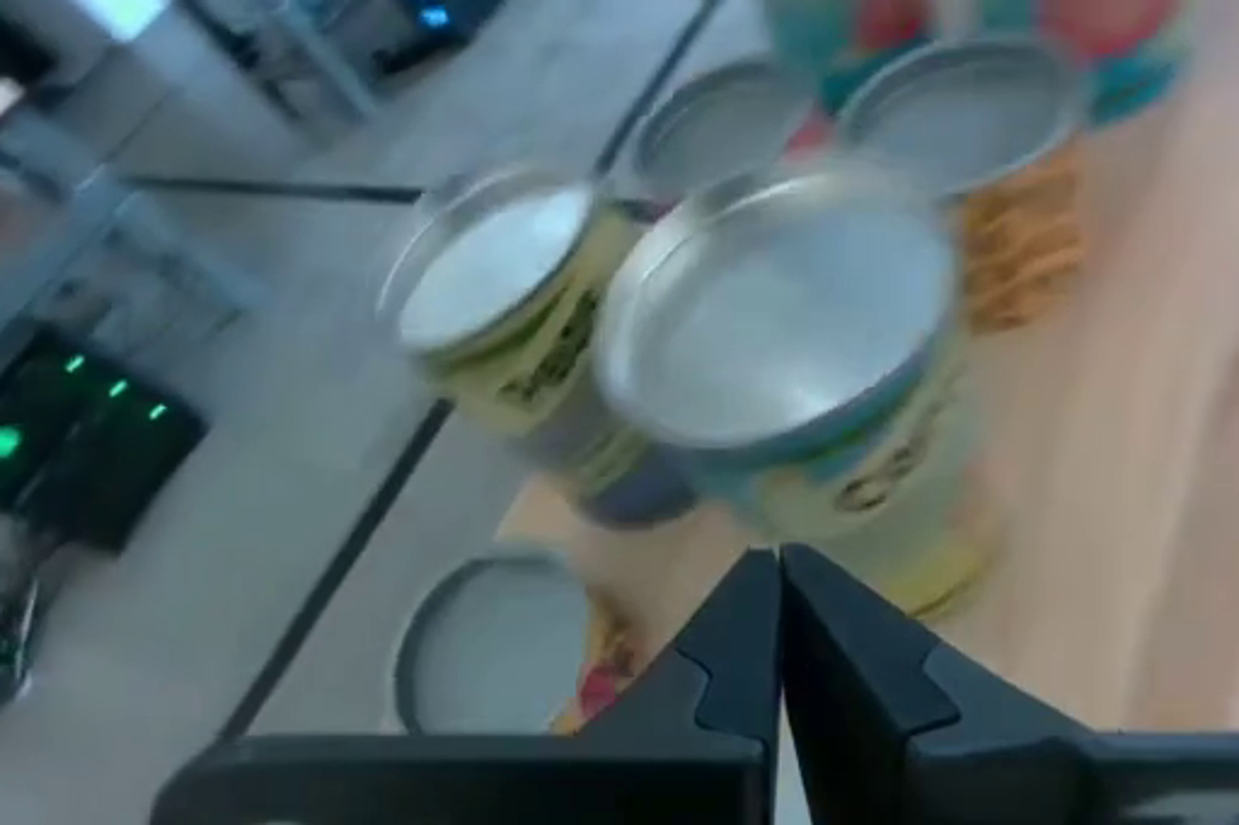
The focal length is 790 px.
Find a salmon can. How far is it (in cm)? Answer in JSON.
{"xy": [969, 112], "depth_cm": 20.7}
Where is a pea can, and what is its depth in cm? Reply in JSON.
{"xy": [780, 361], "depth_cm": 14.2}
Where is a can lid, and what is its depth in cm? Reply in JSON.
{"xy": [780, 298], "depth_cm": 14.9}
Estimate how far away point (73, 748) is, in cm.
171.6
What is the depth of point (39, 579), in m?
2.119
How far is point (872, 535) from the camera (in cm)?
16.5
